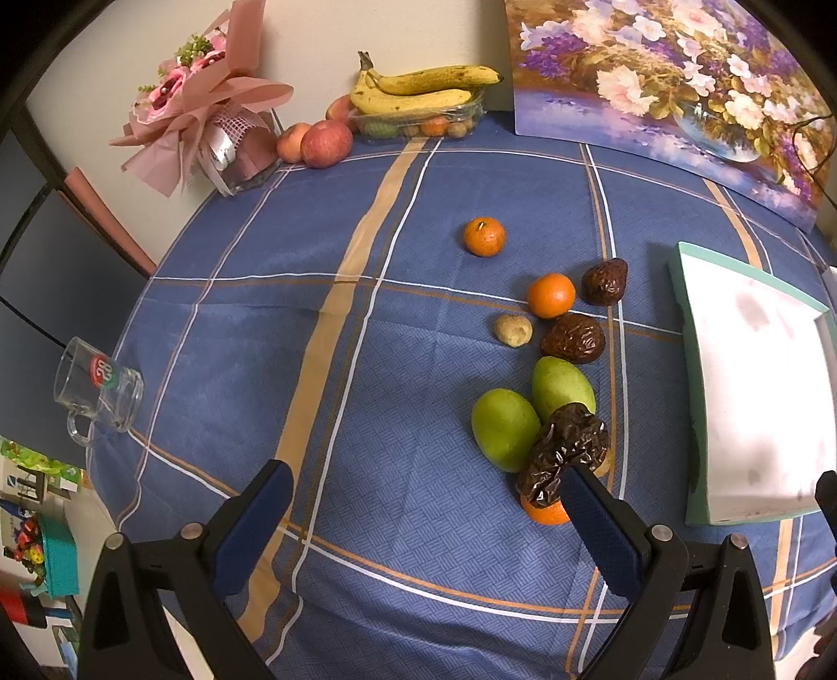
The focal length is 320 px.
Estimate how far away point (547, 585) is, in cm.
15.3
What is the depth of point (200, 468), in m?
0.227
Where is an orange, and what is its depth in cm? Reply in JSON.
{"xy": [550, 296], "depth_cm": 20.4}
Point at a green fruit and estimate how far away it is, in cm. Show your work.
Location: (504, 421)
Opposite edges: (489, 459), (516, 393)
Size in the image = √((516 − 489)² + (459 − 393)²) = 71 px
Actual size ≈ 4.1 cm
Depth = focal length × actual size / size in the image = 320 × 4.1 / 71 = 18.5 cm
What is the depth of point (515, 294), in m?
0.239
